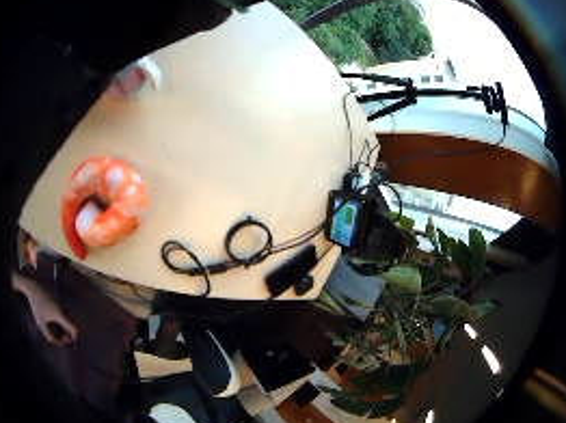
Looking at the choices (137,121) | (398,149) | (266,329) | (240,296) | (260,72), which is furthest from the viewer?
(266,329)

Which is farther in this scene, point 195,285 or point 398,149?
point 398,149

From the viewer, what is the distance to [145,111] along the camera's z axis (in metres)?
0.137

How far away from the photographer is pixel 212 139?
0.666ft

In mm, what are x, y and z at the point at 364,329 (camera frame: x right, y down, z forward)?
(773, 1097, 1238)

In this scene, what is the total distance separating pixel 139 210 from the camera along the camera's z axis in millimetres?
144

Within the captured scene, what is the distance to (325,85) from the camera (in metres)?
0.296

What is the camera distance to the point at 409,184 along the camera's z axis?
1269mm

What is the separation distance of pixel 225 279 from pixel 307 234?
20.3 cm

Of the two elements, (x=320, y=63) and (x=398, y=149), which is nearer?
(x=320, y=63)

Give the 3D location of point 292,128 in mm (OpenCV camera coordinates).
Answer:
(20, -152, 277)

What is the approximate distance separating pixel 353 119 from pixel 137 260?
55.0cm

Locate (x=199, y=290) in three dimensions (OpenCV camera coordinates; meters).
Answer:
(-0.142, 0.141, 0.248)

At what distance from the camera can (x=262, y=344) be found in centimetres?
128.8

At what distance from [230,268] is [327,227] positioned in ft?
0.840

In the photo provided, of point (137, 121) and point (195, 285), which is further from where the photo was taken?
point (195, 285)

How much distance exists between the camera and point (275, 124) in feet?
0.836

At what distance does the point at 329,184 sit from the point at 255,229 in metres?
0.207

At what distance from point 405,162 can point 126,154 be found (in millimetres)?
1500

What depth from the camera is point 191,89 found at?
16.2 cm

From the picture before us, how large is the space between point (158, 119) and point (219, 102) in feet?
0.289

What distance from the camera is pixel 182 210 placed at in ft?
0.667

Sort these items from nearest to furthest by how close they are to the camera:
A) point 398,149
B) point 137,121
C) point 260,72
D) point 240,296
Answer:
point 137,121, point 260,72, point 240,296, point 398,149
